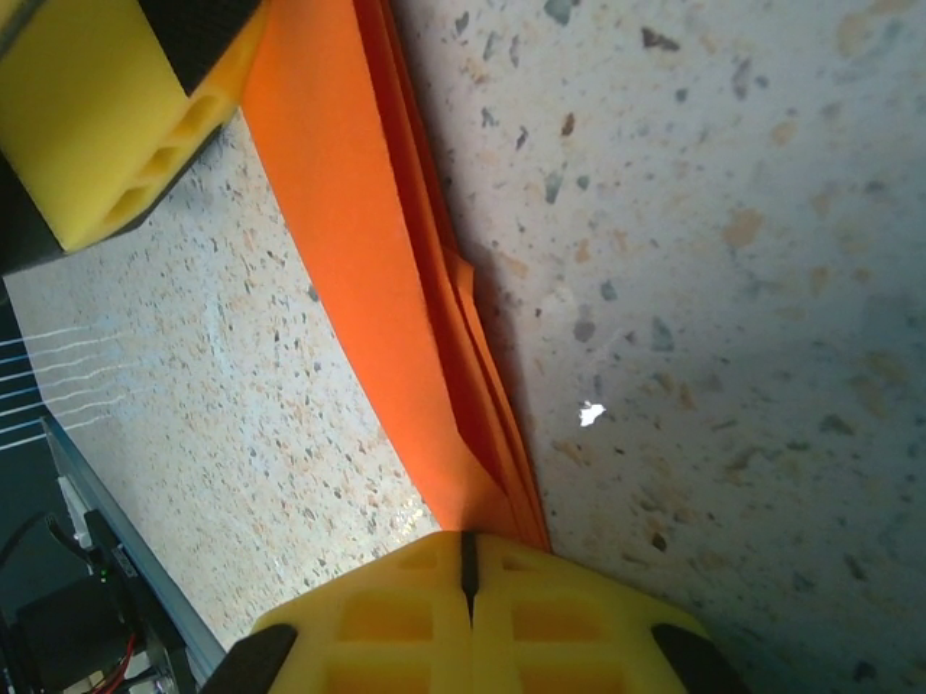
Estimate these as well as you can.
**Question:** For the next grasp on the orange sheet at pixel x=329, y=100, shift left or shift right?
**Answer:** left

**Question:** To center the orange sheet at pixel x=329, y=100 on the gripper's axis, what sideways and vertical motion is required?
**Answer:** left by 0.022 m, up by 0.069 m

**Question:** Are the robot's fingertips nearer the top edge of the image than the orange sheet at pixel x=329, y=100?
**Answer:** no

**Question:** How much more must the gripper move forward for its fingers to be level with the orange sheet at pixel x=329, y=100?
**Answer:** 1 inch

